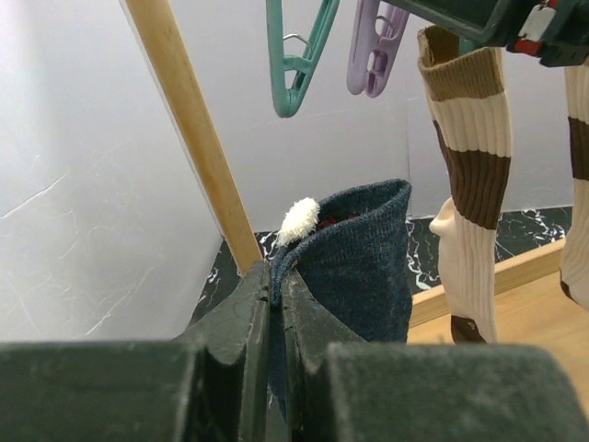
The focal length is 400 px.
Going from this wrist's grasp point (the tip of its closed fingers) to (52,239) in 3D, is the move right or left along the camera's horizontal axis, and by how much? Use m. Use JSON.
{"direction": "left", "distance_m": 0.282}

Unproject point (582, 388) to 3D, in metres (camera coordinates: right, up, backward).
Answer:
(0.327, -0.190, -0.455)

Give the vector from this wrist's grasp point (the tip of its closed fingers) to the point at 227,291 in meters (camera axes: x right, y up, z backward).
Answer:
(-0.115, -0.109, -0.571)

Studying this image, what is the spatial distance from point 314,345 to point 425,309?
1.717 feet

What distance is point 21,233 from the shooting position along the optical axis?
42.5cm

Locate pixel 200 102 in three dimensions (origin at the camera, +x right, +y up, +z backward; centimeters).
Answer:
(-4.6, 5.7, -19.2)

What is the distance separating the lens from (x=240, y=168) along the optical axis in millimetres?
764

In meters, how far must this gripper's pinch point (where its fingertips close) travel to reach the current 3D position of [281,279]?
0.024

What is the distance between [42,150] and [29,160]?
2.4 cm

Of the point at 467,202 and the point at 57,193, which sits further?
the point at 57,193

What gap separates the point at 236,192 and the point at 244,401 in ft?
0.592

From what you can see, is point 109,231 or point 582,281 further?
point 109,231

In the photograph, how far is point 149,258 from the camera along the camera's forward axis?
0.634 metres

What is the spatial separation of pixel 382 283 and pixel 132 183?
1.803 ft

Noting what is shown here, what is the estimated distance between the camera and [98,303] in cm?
52.6

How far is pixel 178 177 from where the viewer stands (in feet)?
2.398

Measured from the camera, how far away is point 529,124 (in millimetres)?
635

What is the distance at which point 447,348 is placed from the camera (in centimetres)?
3.4

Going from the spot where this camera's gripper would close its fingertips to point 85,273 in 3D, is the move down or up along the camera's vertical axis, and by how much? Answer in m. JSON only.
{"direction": "down", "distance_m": 0.050}

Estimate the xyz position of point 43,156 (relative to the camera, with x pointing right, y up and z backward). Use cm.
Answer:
(-29.7, 7.7, -45.8)

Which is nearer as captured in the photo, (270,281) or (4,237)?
(270,281)

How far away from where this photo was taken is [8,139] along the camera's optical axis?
41.8 cm

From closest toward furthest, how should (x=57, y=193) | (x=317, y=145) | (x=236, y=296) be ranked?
(x=236, y=296) → (x=57, y=193) → (x=317, y=145)

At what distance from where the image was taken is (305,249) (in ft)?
0.434

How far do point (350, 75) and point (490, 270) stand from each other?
0.671ft

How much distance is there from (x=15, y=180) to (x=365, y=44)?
41.4 centimetres

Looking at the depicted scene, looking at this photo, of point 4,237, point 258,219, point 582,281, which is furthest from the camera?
point 258,219
